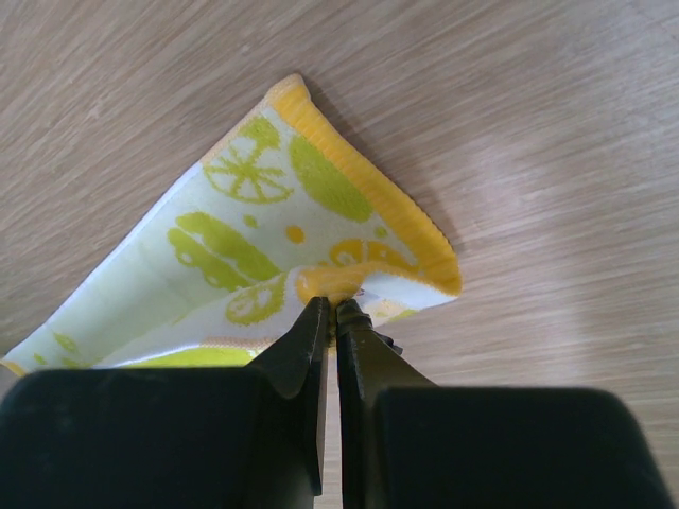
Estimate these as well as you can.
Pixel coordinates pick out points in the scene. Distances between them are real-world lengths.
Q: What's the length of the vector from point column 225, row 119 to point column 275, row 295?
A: I'd say 10.0 centimetres.
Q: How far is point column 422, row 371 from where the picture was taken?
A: About 26.3 centimetres.
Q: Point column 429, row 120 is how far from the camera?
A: 17.4 centimetres.
